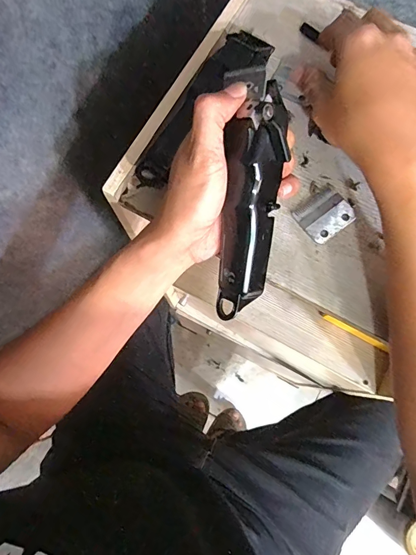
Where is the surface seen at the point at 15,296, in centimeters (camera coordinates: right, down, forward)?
(-27.0, 2.7, 53.7)

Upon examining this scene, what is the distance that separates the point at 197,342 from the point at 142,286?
0.879m

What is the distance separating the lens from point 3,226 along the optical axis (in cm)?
45.0

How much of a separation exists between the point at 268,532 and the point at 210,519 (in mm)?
198

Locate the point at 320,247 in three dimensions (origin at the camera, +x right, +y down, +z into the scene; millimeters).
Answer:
(98, -26, 332)

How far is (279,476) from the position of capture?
573 millimetres

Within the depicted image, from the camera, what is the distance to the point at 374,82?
0.255m

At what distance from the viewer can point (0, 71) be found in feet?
1.136

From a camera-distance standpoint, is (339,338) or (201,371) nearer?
(339,338)

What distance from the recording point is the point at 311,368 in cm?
80.2

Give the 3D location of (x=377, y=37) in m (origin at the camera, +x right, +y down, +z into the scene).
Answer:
(0.118, -0.167, 0.266)

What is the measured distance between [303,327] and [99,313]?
363 millimetres

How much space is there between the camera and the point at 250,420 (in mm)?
1149

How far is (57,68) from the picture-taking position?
1.345 feet

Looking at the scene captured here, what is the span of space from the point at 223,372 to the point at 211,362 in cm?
4.7

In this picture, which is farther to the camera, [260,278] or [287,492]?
[287,492]

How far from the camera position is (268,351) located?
2.781ft

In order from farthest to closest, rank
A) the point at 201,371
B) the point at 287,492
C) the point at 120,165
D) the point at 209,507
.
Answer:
the point at 201,371
the point at 287,492
the point at 209,507
the point at 120,165

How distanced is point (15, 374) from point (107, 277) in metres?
0.129

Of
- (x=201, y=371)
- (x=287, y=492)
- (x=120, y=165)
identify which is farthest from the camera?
(x=201, y=371)

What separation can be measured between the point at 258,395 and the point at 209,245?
0.969 metres

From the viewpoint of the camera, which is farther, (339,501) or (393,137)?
(339,501)

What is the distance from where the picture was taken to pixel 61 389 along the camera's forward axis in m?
0.359
